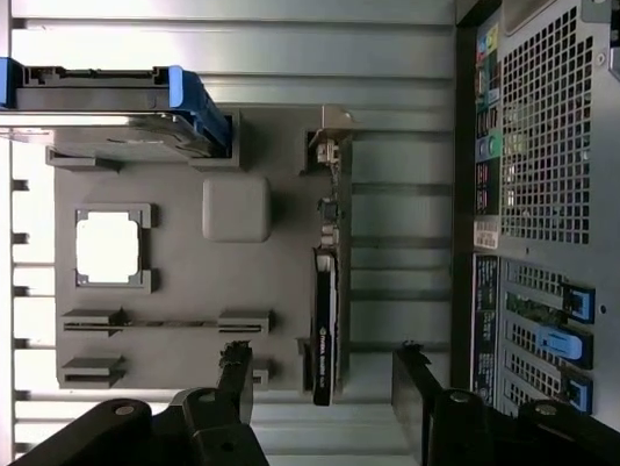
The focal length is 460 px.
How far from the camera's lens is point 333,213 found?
0.265 meters

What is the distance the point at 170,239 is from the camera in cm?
33.3

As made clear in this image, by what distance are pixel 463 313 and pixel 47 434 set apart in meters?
0.327

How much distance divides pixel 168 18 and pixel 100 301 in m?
0.215

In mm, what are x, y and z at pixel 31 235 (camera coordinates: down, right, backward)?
(2, -211, -338)

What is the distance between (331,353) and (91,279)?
178 millimetres

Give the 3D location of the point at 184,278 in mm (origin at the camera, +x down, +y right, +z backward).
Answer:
(33, -93, -335)

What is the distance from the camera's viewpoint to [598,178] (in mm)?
197

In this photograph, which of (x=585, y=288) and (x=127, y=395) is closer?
(x=585, y=288)

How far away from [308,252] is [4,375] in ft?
0.821

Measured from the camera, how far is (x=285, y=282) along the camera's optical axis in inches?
13.34

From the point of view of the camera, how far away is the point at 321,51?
0.336 metres

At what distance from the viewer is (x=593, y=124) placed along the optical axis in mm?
199

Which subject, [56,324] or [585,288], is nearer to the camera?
[585,288]

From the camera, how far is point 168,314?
336 millimetres

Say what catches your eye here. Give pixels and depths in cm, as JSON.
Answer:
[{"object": "grey parts fixture", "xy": [188, 278], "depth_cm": 33.5}]

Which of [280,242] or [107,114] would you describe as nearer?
[107,114]

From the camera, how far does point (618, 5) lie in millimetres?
191
